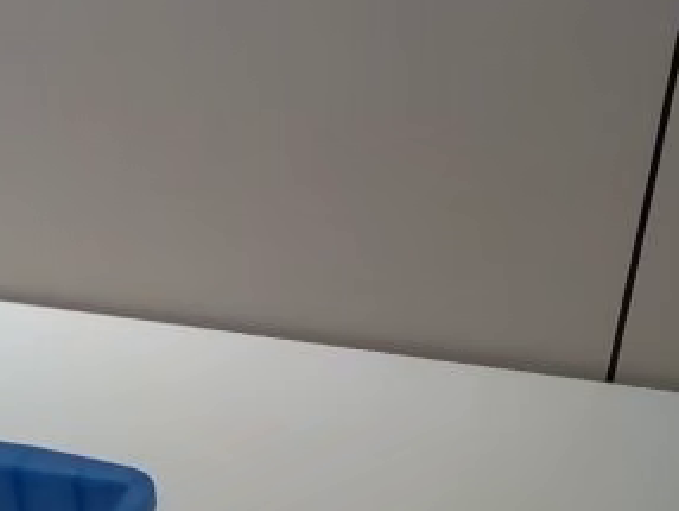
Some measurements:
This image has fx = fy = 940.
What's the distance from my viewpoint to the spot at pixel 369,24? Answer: The spot at pixel 369,24 sits about 19.8 in away.
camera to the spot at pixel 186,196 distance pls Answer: Somewhere near 22.1 in.
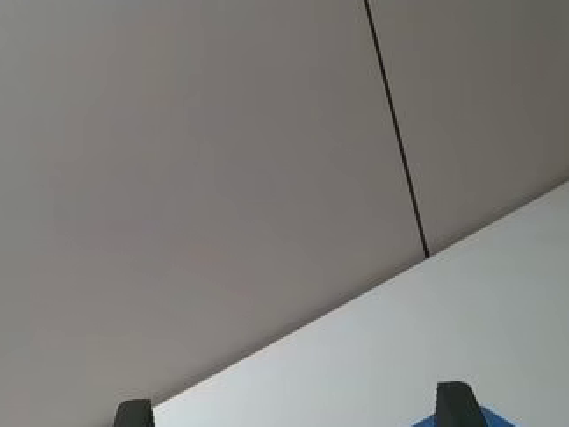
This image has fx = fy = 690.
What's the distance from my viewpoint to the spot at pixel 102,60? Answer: The spot at pixel 102,60 sits about 19.1 in away.
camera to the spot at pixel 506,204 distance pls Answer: Somewhere near 27.6 in.
